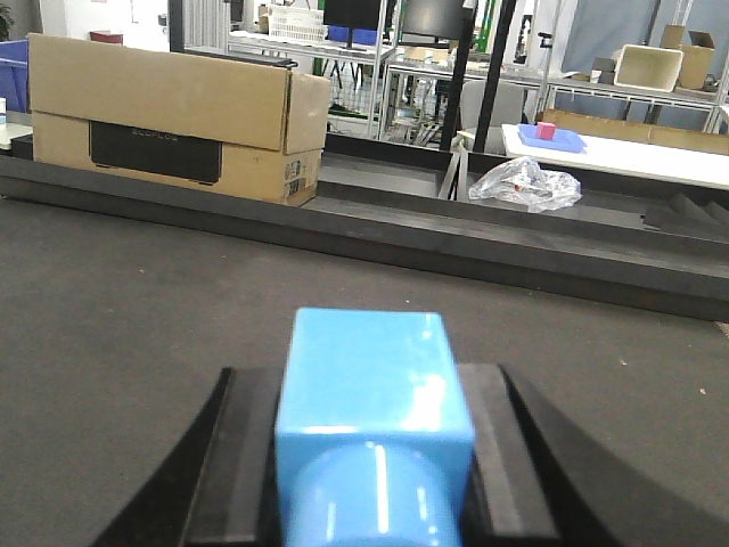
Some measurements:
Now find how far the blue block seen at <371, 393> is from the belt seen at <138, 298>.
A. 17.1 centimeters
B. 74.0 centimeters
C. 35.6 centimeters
B. 74.0 centimeters
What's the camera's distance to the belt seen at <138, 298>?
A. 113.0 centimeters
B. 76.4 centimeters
B. 76.4 centimeters
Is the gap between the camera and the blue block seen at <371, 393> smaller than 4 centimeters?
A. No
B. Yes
A. No
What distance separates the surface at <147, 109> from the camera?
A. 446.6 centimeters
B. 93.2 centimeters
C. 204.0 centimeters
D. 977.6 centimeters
B. 93.2 centimeters
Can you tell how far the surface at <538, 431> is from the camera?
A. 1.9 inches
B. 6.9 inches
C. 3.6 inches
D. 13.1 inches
C. 3.6 inches
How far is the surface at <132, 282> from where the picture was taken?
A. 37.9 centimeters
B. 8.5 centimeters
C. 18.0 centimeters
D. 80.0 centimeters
D. 80.0 centimeters
